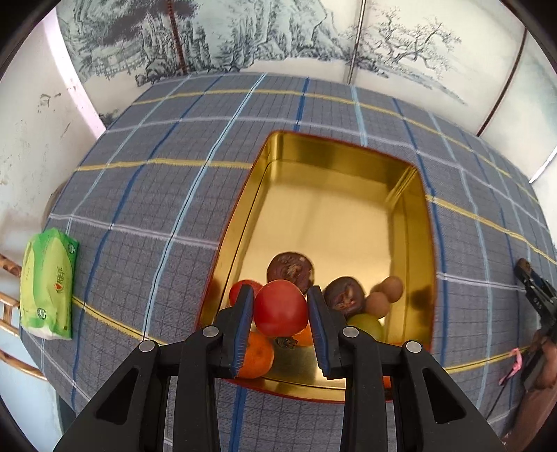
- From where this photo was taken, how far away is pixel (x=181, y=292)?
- 0.182 m
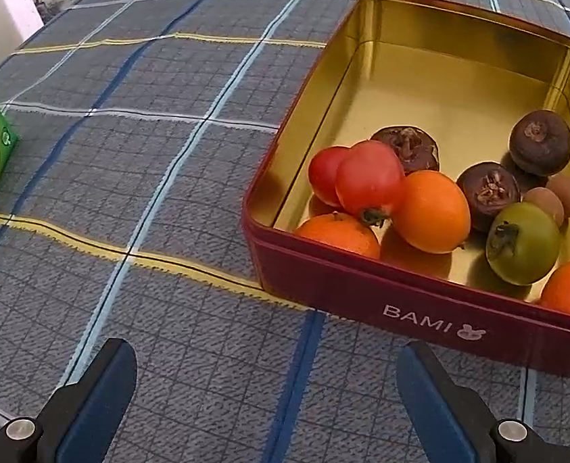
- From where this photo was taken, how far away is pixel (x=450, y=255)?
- 0.196 m
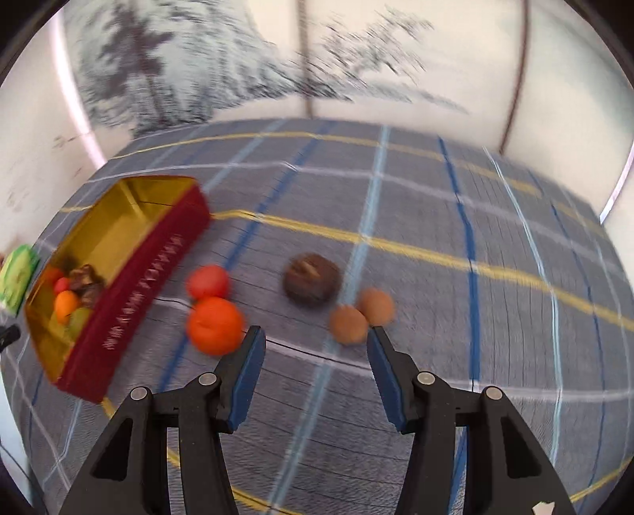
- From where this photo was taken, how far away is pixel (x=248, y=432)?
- 0.120 m
